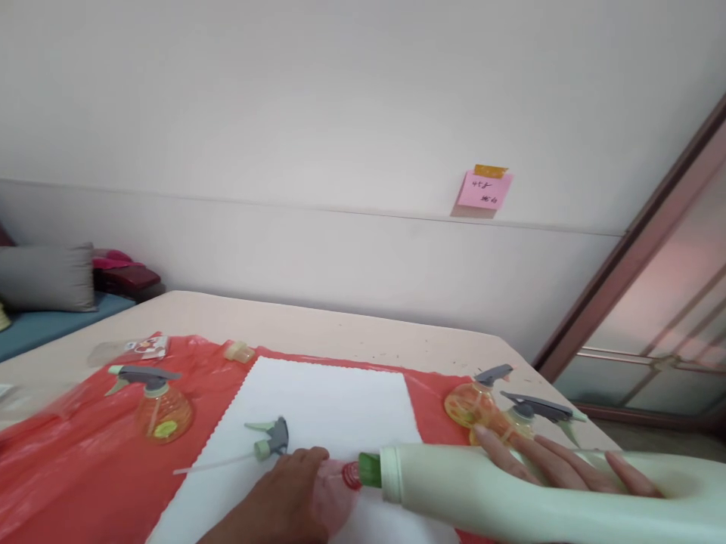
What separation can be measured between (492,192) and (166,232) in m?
1.17

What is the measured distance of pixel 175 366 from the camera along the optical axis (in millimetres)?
487

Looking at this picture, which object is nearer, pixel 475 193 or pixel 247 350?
pixel 247 350

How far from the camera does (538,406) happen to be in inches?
16.58

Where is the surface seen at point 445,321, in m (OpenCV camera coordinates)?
(0.291, 0.245, 0.961)

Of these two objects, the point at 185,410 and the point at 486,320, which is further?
the point at 486,320

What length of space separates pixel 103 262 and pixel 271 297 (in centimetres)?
63.4

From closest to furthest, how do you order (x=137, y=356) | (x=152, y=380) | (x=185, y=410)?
1. (x=152, y=380)
2. (x=185, y=410)
3. (x=137, y=356)

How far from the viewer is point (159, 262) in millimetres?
867

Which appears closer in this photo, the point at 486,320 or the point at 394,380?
the point at 394,380

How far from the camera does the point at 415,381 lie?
2.039 ft

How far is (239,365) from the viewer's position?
1.751 feet

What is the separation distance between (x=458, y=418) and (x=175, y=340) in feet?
2.34

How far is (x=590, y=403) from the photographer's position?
1278 millimetres

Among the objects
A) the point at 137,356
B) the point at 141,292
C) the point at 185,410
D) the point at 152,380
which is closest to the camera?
the point at 152,380

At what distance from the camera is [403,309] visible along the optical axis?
0.94 meters

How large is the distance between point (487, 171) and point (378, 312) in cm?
69.5

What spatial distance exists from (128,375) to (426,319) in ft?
2.86

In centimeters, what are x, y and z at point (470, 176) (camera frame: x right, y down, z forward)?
(30.9, -38.3, 80.1)

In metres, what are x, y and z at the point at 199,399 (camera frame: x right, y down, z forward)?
(-0.331, 0.346, 0.427)

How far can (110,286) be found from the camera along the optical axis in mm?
719

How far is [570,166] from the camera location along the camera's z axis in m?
0.85

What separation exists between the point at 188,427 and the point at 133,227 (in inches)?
38.35
